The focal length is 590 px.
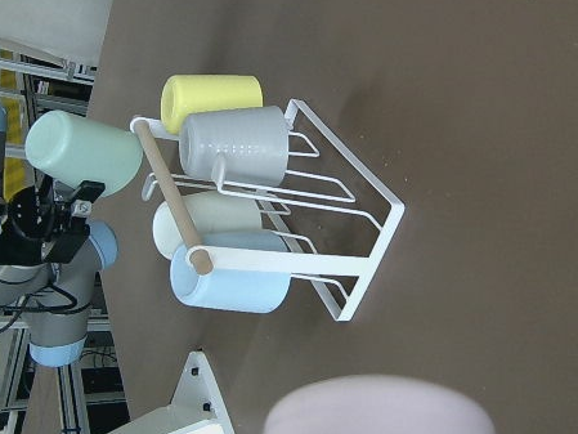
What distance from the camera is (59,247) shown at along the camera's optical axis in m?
0.668

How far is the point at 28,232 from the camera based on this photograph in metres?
0.678

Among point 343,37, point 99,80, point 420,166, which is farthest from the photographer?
point 99,80

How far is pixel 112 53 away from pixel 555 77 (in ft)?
4.317

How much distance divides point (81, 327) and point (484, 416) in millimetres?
752

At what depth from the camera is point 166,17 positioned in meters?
1.135

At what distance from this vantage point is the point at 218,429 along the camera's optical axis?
0.743m

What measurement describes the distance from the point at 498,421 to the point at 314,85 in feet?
1.283

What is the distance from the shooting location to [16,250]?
0.686 meters

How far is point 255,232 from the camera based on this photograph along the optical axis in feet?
1.770

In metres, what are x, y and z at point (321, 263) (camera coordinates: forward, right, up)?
(0.507, 0.027, -0.039)

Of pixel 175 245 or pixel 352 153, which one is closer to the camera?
pixel 175 245

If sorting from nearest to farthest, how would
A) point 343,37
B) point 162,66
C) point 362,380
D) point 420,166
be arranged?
point 362,380, point 420,166, point 343,37, point 162,66

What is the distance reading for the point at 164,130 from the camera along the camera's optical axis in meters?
0.597

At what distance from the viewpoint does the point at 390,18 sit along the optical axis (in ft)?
1.777

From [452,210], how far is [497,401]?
0.464 ft

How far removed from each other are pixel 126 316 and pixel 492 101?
0.939 m

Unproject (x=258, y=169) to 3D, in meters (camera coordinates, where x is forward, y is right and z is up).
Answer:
(0.517, -0.027, 0.041)

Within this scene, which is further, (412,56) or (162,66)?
(162,66)

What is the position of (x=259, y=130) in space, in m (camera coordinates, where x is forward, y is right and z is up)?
(0.512, -0.025, 0.074)

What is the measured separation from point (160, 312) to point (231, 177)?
0.575 m

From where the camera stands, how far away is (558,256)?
376 mm

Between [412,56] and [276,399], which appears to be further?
[276,399]
